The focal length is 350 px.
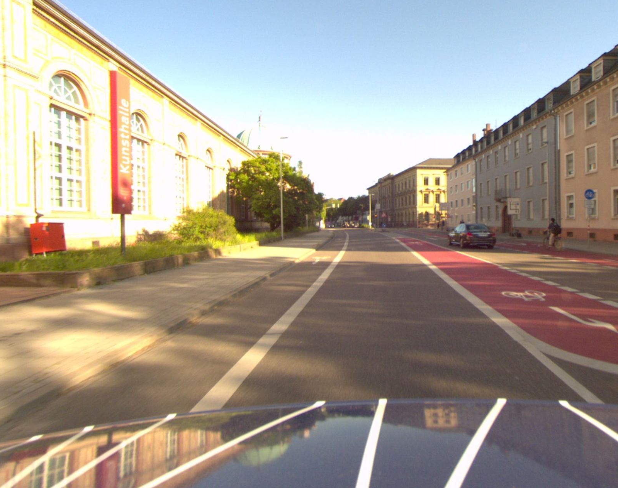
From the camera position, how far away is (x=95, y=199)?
1833 cm

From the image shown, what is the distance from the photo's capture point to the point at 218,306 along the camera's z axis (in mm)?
7720

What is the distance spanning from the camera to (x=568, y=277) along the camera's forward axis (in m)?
8.30

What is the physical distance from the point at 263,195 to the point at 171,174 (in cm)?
975

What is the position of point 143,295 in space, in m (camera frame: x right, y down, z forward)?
(-3.54, 1.12, 9.02)

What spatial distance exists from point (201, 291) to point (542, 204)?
3188 cm

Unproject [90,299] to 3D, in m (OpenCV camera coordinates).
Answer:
(-4.41, 1.13, 8.72)

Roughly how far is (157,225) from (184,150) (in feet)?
23.3

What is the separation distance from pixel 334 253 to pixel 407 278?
9.23 metres

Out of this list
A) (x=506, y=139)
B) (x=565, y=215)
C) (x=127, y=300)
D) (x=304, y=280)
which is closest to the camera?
(x=127, y=300)

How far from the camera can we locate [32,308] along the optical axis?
7.97 metres

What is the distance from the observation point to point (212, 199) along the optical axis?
1290 inches

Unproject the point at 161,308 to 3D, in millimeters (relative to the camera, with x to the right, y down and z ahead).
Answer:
(-2684, 1214, 7663)

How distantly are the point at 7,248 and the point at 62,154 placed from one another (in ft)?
17.9

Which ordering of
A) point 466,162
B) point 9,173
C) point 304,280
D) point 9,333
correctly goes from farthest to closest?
point 466,162 > point 9,173 > point 304,280 > point 9,333

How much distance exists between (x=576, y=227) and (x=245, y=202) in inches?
1322

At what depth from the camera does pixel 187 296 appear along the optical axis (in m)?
8.76

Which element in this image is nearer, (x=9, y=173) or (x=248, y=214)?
(x=9, y=173)

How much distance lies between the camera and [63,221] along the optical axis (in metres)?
16.5

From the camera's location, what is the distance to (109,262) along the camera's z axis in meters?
11.7

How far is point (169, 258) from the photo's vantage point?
12.6 m

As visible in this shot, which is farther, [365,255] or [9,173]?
[365,255]

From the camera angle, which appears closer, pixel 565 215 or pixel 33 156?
pixel 33 156
